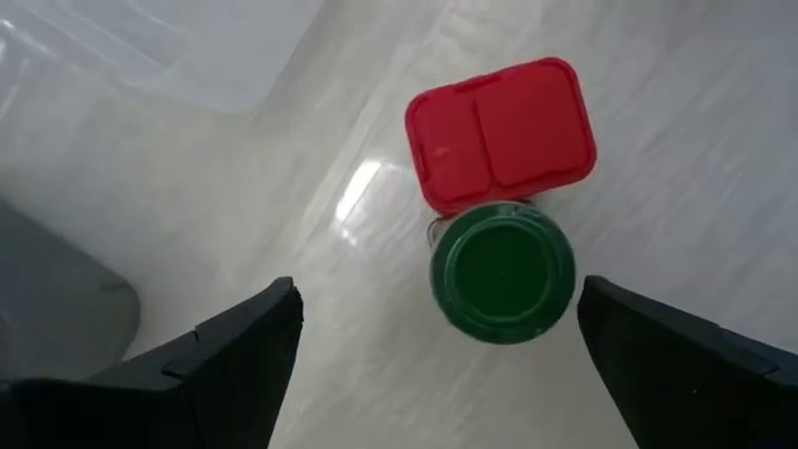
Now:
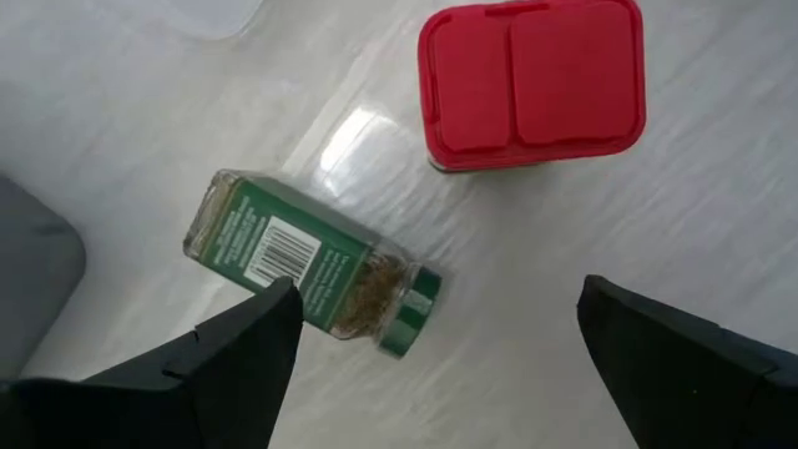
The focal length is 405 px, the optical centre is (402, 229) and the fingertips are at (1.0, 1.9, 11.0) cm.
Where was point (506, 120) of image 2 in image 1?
[484, 170]
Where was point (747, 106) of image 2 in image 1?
[699, 117]
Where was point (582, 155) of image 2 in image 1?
[551, 186]
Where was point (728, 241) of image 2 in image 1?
[709, 234]
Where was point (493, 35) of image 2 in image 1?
[462, 106]
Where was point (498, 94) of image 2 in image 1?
[474, 149]
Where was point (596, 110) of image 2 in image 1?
[554, 149]
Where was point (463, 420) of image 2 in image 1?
[487, 429]
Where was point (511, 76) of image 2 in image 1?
[482, 135]
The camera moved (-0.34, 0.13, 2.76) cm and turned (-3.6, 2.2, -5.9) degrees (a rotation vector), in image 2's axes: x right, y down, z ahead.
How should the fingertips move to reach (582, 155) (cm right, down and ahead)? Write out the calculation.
Same point in image 1: (551, 186)
Lens distortion: small
Corrected for the turn = (551, 186) rotated by (3.6, -2.2, 5.9) degrees = (540, 176)
Disparity in x = 540 - 582 = -42 px
Pixels from centre = 540 - 402 = 138 px
Depth = (focal length * move right - pixels from centre * move ahead) / disparity = (405 * (-0.34) - 138 * 2.76) / (-42) = (-137.7 - 380.88) / (-42) = -518.58 / (-42) = 12.3 cm
Right of the camera = (x - centre x) * depth / focal length = (582 - 402) * 12.3 / 405 = 5.5 cm
Down from the camera = (y - centre y) * depth / focal length = (155 - 229) * 12.3 / 405 = -2.2 cm
From the fingertips = (right, down, depth) - fingertips = (5.5, -2.2, 12.3) - (1.0, 1.9, 11.0) = (4.5, -4.1, 1.3) cm
Is that point where the fingertips would close? no
